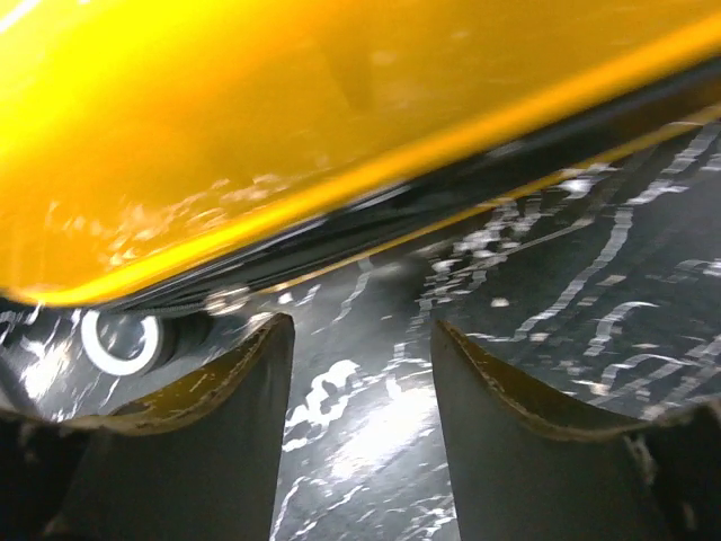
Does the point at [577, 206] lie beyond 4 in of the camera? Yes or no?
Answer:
yes
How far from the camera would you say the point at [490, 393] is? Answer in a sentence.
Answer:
The depth of the point at [490, 393] is 8.5 cm.
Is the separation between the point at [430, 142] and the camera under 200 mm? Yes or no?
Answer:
yes
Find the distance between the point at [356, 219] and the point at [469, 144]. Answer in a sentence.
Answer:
In the real scene, the point at [356, 219] and the point at [469, 144] are separated by 3.6 cm, point to point.
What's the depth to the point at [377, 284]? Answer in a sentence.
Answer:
The point at [377, 284] appears at a camera distance of 25.8 cm.
